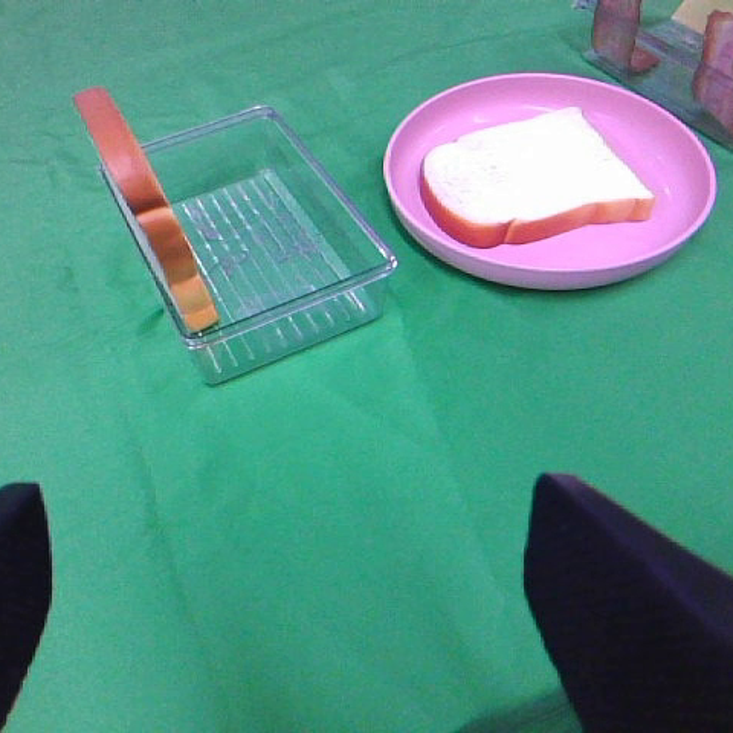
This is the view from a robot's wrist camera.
Question: Is my hand over to the right of the plate at (x=591, y=255)? Reply YES or NO.
Answer: NO

Question: Would the gripper's fingertips be past the bread slice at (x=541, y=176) after a 31 cm push forward? Reply YES or NO.
Answer: NO

Question: Which side of the gripper jaws is the bread slice on in the image, right or left?
Answer: right

